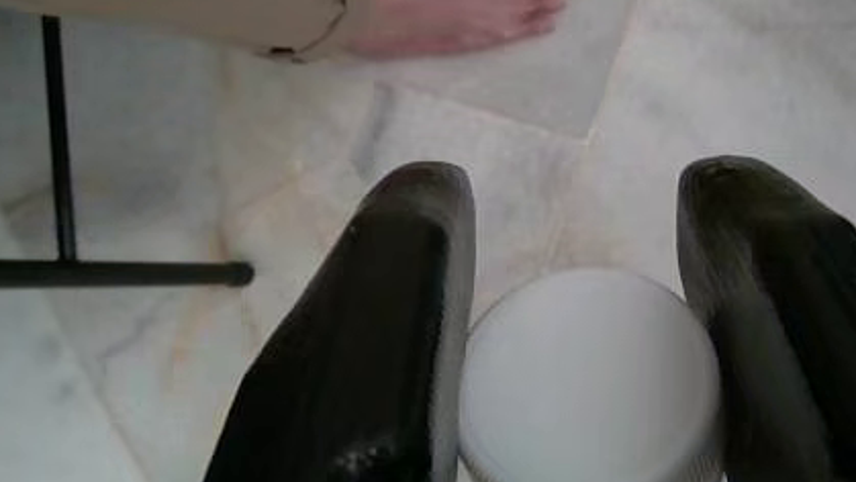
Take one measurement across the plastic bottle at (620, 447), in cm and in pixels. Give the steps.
Actual size ≈ 2.4 cm
Endpoints: (467, 468), (722, 434)
Size in pixels = √((722 - 467)² + (468 - 434)²) = 257 px
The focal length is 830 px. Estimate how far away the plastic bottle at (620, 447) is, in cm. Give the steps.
Depth = focal length × actual size / size in pixels = 830 × 2.4 / 257 = 7.8 cm
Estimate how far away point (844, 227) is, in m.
0.07
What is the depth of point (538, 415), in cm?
7.9
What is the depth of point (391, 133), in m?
0.78
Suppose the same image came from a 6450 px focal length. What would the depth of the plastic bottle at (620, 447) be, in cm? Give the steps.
Depth = focal length × actual size / size in pixels = 6450 × 2.4 / 257 = 60.2 cm
